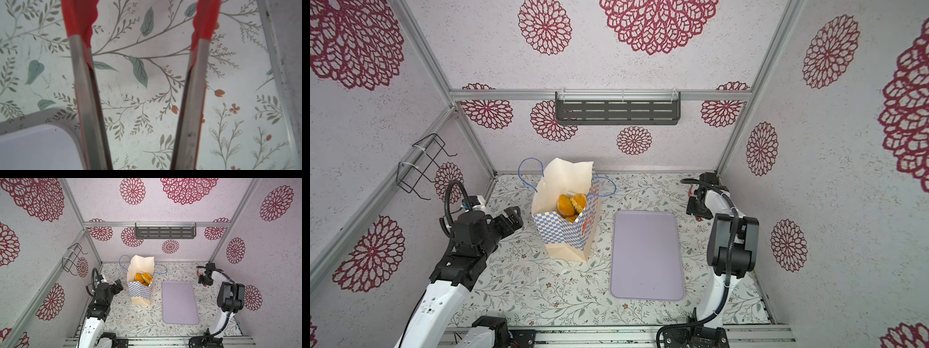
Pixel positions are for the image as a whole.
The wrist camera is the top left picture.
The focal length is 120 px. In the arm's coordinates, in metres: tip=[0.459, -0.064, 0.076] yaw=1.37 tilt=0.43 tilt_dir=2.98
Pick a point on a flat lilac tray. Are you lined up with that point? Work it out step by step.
Flat lilac tray: pixel (20, 160)
Going straight down, the gripper lands at: (142, 127)
Gap right in the picture ≈ -0.152 m
Gap up in the picture ≈ -0.038 m
Picture right, in the arm's axes = (cos(yaw), sin(yaw)) = (cos(1.37), sin(1.37)) = (0.199, 0.980)
Picture up, in the arm's axes = (-sin(yaw), cos(yaw)) = (-0.980, 0.199)
Move = gap right * picture right + gap up * picture up = -0.152 * (0.199, 0.980) + (-0.038) * (-0.980, 0.199) = (0.007, -0.157) m
Goal = tip + move = (0.459, -0.064) + (0.007, -0.157) = (0.466, -0.221) m
Distance to move = sqrt(0.007^2 + (-0.157)^2) = 0.157 m
Lined up (within 0.02 m)? 0.157 >= 0.02, so no
